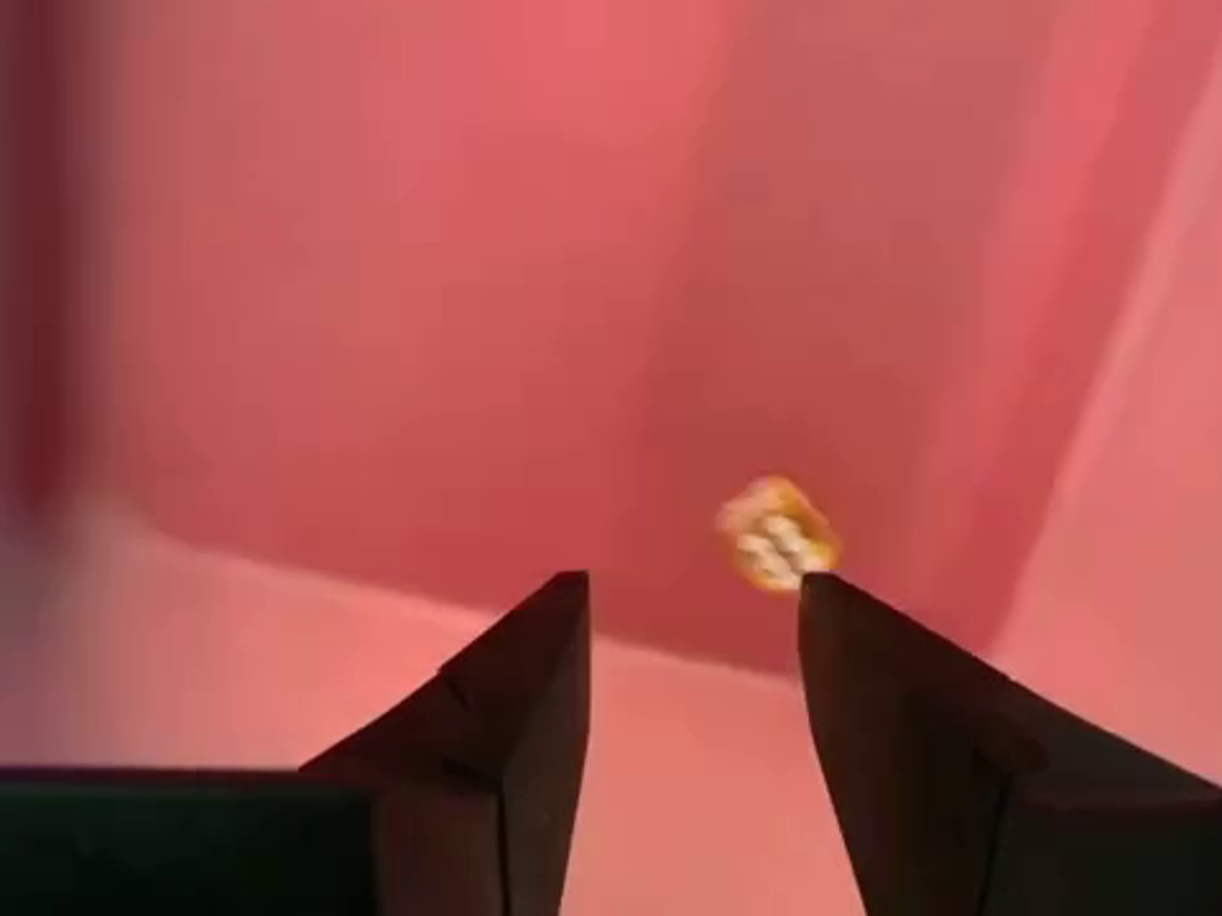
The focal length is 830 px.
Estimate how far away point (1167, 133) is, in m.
0.135
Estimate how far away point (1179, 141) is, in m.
0.136
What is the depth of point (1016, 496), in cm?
15.2
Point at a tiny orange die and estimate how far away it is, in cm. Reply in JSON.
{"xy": [776, 539], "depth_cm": 15.9}
